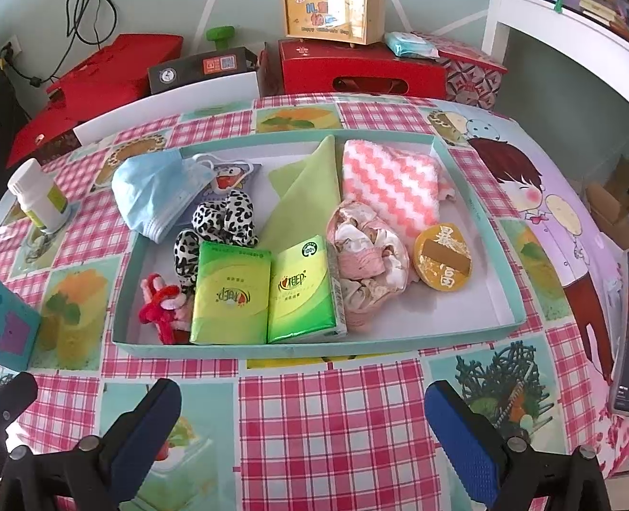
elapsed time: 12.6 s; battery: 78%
Q: If I'm looking through this camera, how far away is the green cloth at column 309, row 183?
A: around 25.0 cm
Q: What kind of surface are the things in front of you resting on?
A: A table with a checked, food-print tablecloth
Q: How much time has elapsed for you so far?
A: 12.6 s
Q: How far off is the shallow teal tray at column 490, row 309 from whoever took this picture?
A: around 19.8 cm
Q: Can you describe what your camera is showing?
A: Two dark gripper fingers are in front of a shallow box holding a face mask, tissue packs, cloths and small accessories on a patterned tablecloth, with red boxes and other items behind it.
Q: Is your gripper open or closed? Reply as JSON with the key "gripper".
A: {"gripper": "open"}
